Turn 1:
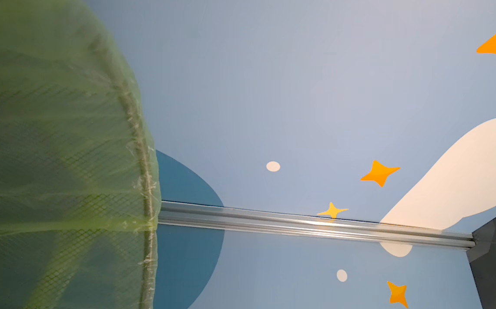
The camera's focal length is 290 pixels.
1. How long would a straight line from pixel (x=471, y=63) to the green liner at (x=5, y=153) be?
Roughly 443 mm
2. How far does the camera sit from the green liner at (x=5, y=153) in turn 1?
Roughly 198 mm
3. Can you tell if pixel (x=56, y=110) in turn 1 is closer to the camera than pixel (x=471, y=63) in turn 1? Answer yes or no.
Yes
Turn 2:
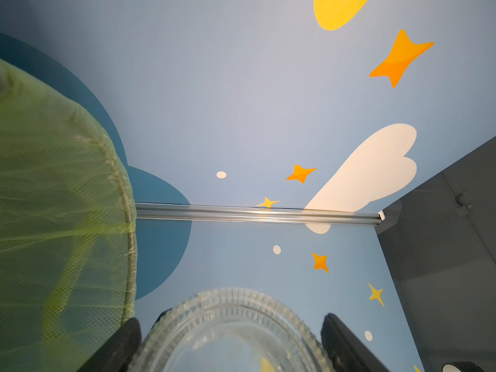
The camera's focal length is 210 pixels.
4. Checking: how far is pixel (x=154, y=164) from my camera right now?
Roughly 445 mm
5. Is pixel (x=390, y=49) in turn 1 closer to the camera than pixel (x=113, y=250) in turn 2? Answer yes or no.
No
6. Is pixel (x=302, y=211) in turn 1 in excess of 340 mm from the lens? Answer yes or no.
Yes
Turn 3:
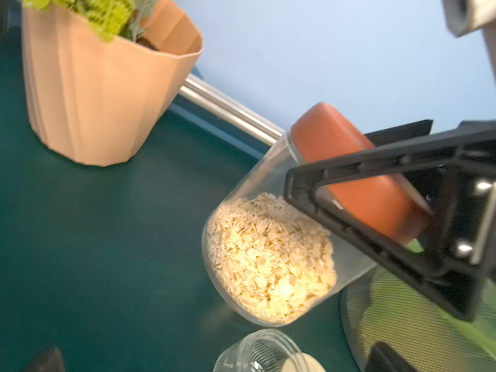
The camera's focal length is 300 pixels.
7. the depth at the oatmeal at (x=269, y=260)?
Roughly 198 mm
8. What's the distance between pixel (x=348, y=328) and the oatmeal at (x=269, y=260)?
Roughly 313 mm
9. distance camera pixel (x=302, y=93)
Roughly 557 mm
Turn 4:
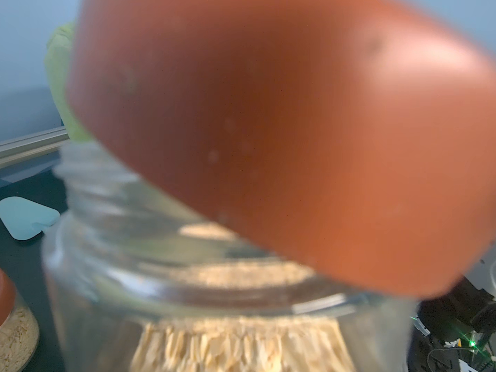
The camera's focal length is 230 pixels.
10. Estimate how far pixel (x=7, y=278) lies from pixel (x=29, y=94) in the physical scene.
Roughly 350 mm
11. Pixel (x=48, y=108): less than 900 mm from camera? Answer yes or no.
Yes
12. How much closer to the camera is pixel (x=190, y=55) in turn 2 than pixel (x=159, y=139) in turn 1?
186 mm
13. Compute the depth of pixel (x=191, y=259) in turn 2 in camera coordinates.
Roughly 514 mm
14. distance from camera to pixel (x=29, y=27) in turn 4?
Roughly 356 mm
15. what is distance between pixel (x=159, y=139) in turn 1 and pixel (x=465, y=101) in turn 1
Roughly 441 mm
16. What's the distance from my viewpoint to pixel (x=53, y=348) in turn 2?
Roughly 185 mm
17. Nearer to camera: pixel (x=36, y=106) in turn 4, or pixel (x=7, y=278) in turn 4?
Pixel (x=7, y=278) in turn 4
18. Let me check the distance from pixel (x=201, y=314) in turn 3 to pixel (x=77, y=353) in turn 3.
Roughly 130 mm
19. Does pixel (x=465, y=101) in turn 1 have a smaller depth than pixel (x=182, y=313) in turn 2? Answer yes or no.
No
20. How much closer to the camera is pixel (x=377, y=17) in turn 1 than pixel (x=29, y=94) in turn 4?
73 mm
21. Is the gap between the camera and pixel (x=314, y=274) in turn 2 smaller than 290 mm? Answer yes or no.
No
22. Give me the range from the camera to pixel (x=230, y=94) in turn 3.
Roughly 552 mm
